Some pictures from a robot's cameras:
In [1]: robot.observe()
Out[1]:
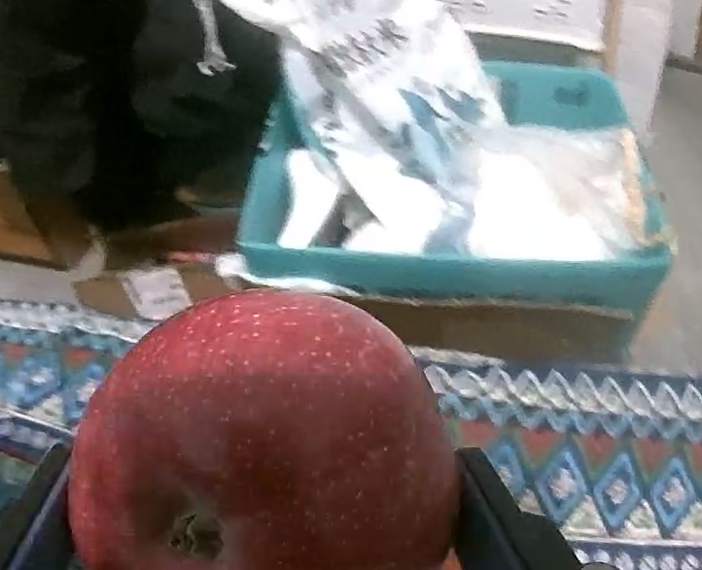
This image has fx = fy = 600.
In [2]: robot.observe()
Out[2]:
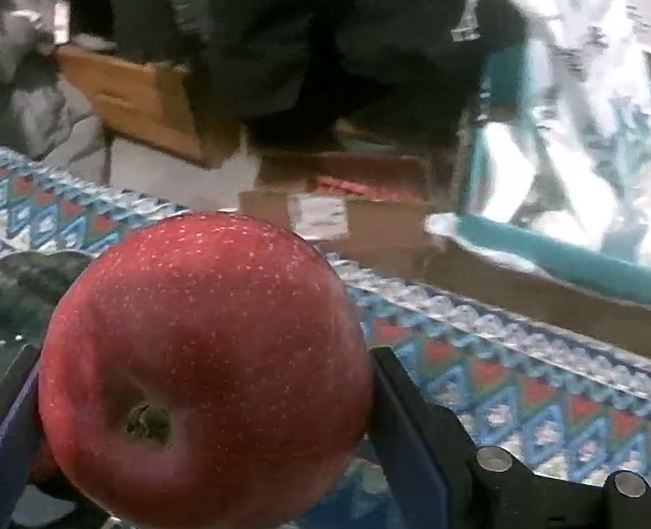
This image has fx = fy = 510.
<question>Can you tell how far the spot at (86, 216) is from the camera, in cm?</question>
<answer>39.4 centimetres</answer>
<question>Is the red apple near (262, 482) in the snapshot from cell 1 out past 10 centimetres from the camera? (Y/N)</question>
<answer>N</answer>
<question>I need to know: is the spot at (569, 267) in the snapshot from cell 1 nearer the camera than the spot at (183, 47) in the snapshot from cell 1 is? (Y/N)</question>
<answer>Y</answer>
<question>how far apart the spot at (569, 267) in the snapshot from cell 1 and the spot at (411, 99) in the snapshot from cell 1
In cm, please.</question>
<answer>19.0 centimetres</answer>
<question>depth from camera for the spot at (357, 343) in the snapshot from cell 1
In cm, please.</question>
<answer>10.0 centimetres</answer>
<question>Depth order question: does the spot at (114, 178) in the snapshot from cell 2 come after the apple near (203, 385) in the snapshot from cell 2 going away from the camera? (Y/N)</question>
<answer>Y</answer>
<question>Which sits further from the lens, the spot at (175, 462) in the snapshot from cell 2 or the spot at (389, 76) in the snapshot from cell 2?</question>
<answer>the spot at (389, 76) in the snapshot from cell 2</answer>
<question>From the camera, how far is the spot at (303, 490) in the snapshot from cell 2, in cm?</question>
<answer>9.4 centimetres</answer>
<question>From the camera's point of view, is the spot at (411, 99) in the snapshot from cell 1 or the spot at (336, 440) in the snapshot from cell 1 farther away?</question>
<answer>the spot at (411, 99) in the snapshot from cell 1</answer>
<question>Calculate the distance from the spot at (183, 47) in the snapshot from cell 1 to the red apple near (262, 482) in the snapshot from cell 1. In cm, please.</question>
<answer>55.9 centimetres</answer>
